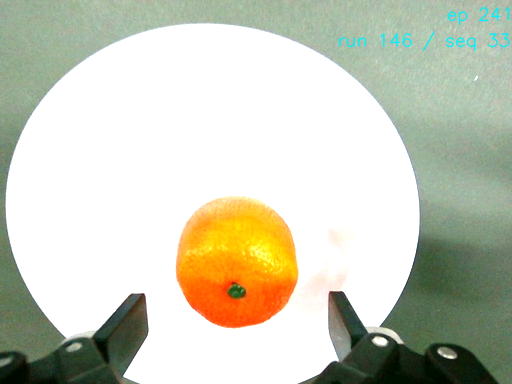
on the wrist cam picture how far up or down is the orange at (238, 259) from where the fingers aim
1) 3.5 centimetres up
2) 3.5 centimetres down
1
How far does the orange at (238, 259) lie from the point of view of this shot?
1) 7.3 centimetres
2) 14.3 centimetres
2
